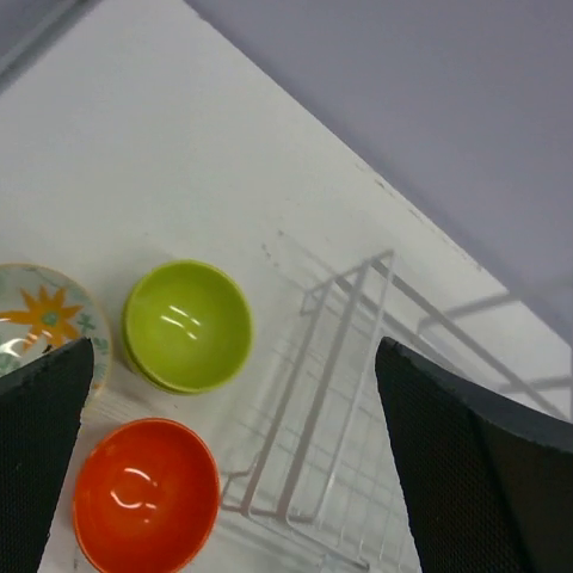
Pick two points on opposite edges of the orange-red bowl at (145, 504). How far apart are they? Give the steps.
True span: about 10.7 cm
Opposite edges: (74, 495), (219, 495)
Apparent span = 219 - 74 = 145 px
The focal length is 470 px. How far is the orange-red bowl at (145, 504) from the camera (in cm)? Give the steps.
Distance = focal length * true span / apparent span = 470 * 10.7 / 145 = 34.7 cm
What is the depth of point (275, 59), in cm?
60.7
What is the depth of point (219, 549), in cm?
40.7
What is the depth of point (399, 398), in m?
0.125
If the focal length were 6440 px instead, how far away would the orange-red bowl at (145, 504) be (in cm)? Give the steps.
Distance = focal length * true span / apparent span = 6440 * 10.7 / 145 = 475.2 cm
